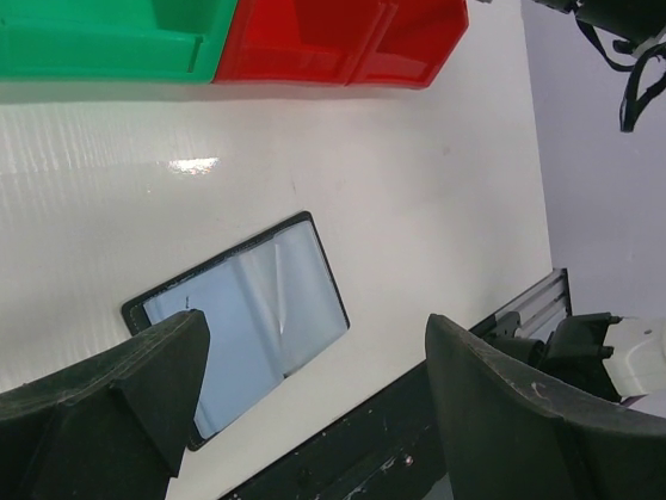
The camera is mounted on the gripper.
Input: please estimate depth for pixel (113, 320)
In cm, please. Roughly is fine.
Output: 25 centimeters
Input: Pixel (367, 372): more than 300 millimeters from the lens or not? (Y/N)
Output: Y
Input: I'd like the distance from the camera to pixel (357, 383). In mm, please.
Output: 396 millimeters
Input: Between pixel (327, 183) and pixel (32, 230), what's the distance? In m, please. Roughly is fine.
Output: 0.22 meters
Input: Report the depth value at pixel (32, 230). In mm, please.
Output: 230 millimeters
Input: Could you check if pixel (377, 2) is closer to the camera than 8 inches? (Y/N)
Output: N
